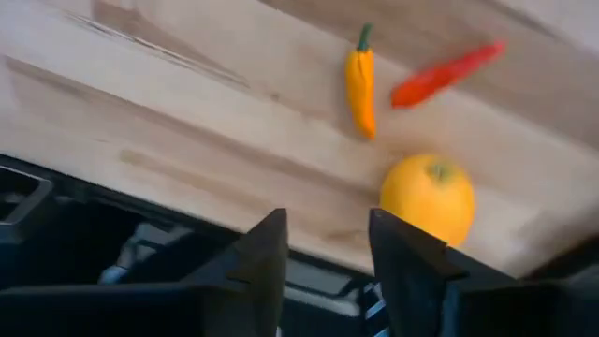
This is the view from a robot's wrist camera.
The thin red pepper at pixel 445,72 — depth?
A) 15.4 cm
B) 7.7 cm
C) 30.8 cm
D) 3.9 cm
A) 15.4 cm

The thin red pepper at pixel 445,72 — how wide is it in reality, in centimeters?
1.3 cm

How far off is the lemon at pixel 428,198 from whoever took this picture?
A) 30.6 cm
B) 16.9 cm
B) 16.9 cm

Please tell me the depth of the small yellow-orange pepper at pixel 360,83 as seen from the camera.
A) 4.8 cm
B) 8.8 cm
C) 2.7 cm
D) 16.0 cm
D) 16.0 cm

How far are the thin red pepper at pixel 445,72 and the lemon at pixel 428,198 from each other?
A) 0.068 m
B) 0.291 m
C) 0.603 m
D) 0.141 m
A) 0.068 m

